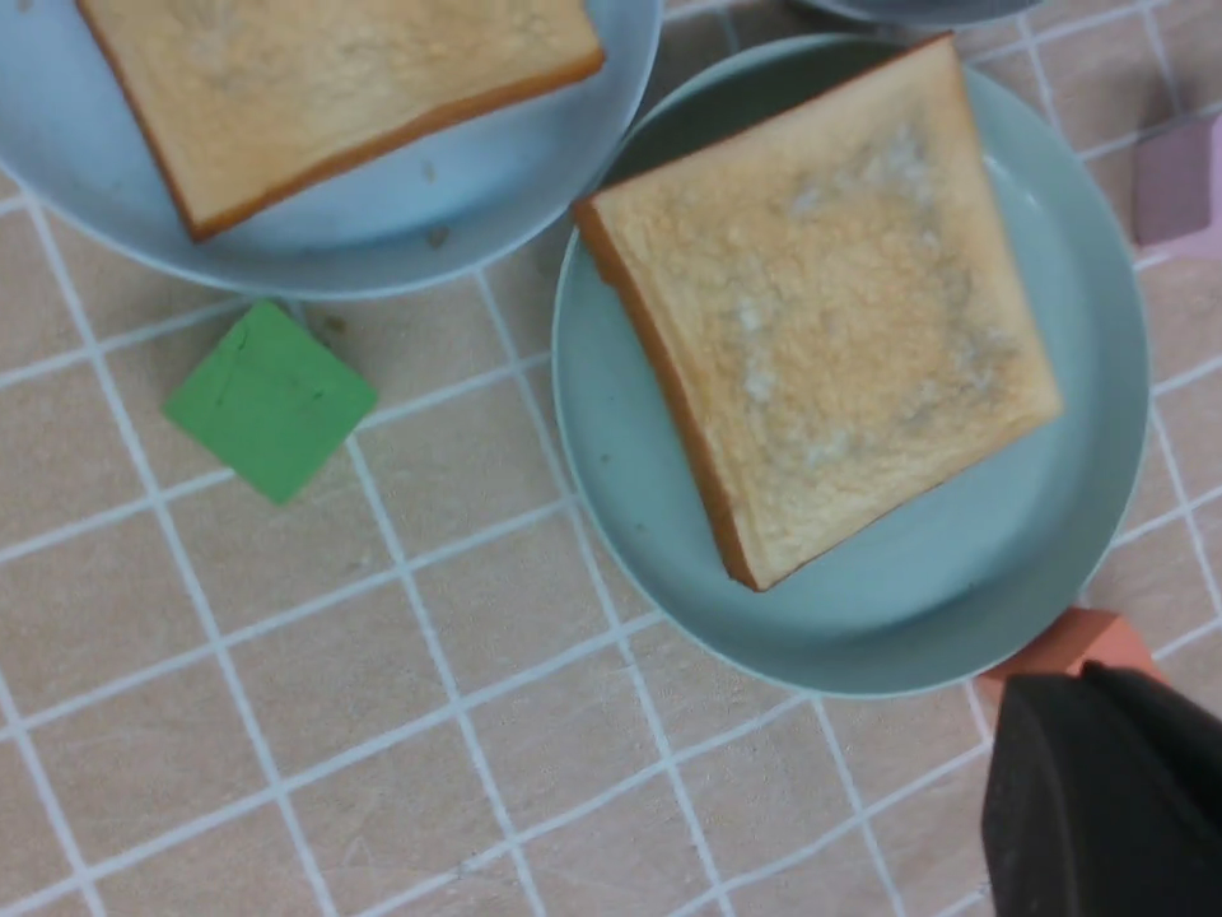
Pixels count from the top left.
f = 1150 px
Work out how far the green block at (273, 399) is from the camera's viewpoint. I need it in centimetres. Roughly is fine. Leave out the unit.
Answer: 27
Depth reading at the salmon block at (1081, 643)? I need it in centimetres. Roughly is fine. Leave out the unit.
Answer: 33
Tell me if the green block at (273, 399) would slide into a 6 centimetres opening without touching the sides. Write 1 for yes and 0 for no.
Answer: 1
